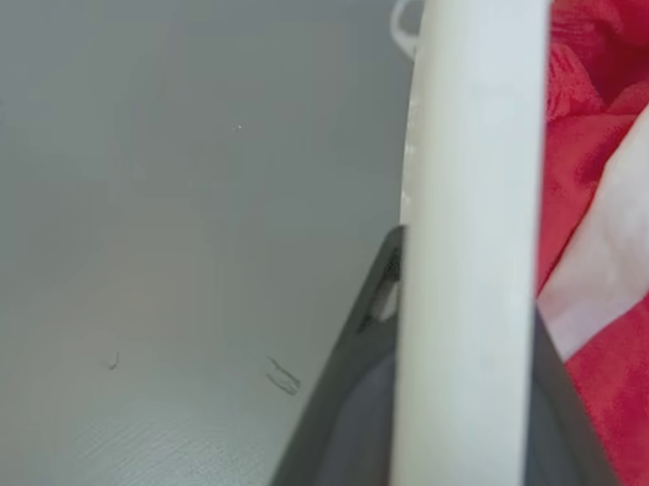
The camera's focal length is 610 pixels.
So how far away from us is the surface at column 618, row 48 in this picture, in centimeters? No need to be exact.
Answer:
about 13 cm
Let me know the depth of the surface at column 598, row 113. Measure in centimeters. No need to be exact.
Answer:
about 13 cm
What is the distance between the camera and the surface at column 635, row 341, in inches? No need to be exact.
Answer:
about 5 in
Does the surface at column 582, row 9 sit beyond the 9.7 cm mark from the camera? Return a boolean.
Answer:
true
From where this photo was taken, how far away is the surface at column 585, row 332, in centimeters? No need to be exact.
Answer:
about 12 cm
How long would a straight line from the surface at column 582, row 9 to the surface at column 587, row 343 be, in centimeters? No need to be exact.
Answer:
about 8 cm
